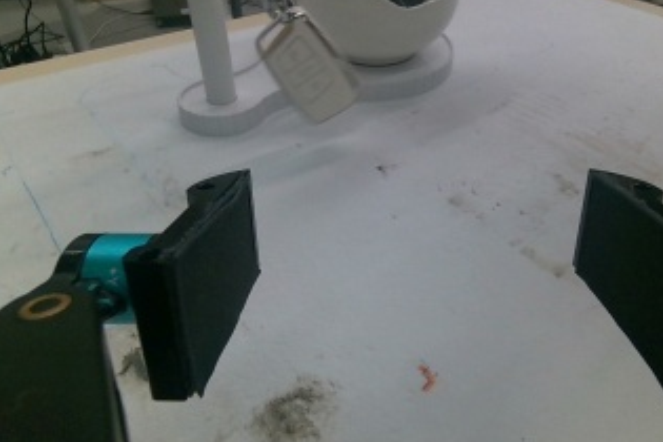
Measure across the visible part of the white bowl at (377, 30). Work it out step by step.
True span ≈ 11.8 cm
Edge pixels: (295, 3), (455, 3)
Span in pixels = 455 - 295 = 160 px
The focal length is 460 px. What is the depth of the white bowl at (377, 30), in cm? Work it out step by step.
Depth = focal length × true span / span in pixels = 460 × 11.8 / 160 = 33.9 cm
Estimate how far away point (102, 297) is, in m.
0.08
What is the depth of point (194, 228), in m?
0.08
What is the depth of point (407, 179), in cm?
28.3
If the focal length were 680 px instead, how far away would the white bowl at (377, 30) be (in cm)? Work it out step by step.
Depth = focal length × true span / span in pixels = 680 × 11.8 / 160 = 50.2 cm
